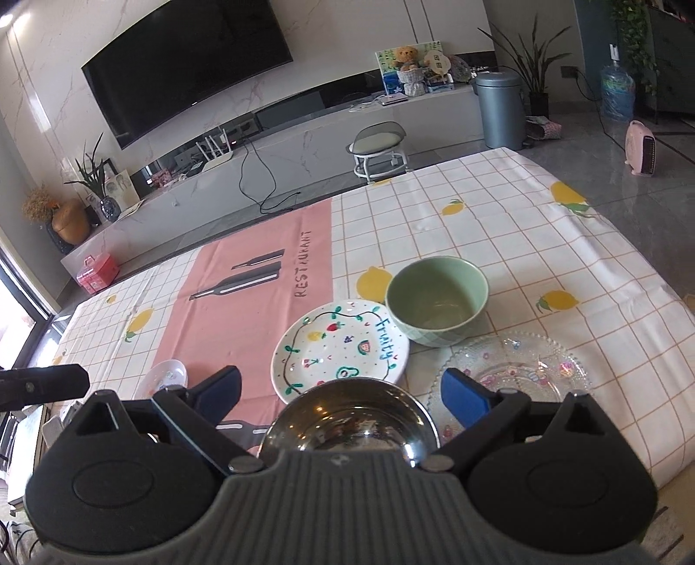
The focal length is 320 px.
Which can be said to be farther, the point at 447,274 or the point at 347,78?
the point at 347,78

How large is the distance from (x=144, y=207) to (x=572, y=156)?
2463 mm

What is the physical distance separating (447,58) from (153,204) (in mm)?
1959

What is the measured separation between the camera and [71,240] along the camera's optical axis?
183.8 centimetres

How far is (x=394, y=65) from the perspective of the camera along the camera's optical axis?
149.0 centimetres

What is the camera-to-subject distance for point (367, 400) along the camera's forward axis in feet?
0.718

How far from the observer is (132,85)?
1.324 metres

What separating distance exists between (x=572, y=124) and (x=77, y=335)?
2581 millimetres

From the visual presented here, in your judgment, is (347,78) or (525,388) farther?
(347,78)

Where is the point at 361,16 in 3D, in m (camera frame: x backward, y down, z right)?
(-1.305, -1.516, 0.102)

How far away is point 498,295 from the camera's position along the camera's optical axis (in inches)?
13.01

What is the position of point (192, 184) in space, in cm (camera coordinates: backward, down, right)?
(-167.7, -63.1, -87.1)

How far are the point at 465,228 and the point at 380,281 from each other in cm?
14.8

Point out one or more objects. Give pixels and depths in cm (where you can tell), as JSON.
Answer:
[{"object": "steel bowl", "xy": [347, 417], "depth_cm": 22.1}, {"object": "green bowl", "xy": [436, 300], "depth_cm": 33.5}, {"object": "fruit-painted plate", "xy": [338, 347], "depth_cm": 34.3}, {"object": "clear glass plate", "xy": [521, 369]}]

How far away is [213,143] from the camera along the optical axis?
1.718m

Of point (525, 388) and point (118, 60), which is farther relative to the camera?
point (118, 60)

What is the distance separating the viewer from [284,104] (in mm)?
1667

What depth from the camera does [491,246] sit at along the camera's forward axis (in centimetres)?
38.8
